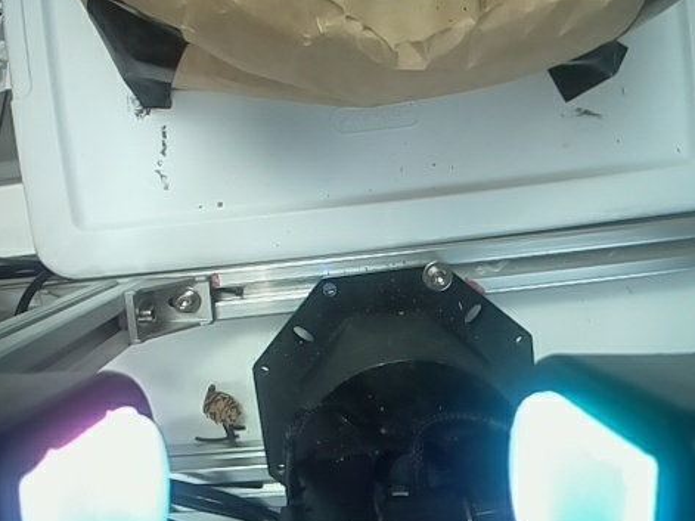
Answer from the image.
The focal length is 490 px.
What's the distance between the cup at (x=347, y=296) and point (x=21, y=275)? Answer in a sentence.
I can't see the cup here.
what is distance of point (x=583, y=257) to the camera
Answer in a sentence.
Along the camera's viewing axis, point (x=583, y=257) is 11.4 inches out.
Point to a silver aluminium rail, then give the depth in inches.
(x=533, y=264), 11.5 inches
